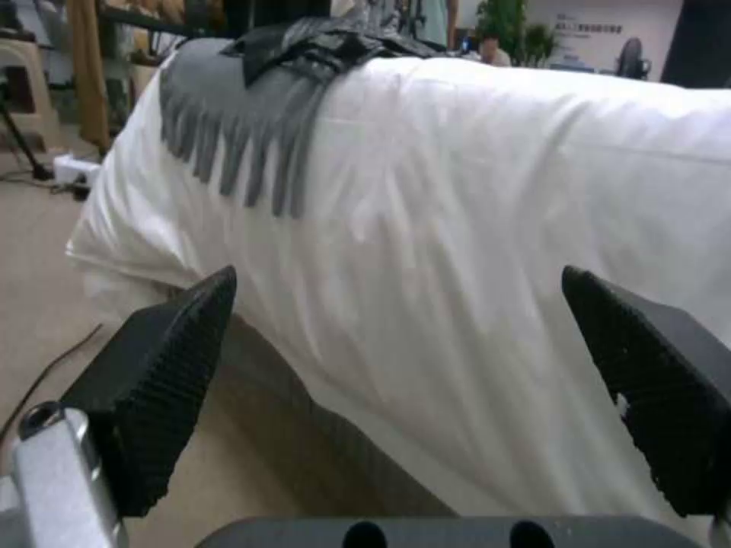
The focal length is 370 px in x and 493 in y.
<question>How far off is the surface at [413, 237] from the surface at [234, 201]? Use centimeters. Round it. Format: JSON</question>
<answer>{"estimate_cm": 31}</answer>
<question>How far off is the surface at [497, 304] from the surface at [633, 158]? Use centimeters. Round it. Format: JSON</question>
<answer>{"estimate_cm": 12}</answer>
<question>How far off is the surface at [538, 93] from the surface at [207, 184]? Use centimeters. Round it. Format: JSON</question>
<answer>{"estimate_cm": 49}</answer>
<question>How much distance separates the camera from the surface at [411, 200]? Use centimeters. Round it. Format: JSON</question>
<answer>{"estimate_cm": 35}</answer>
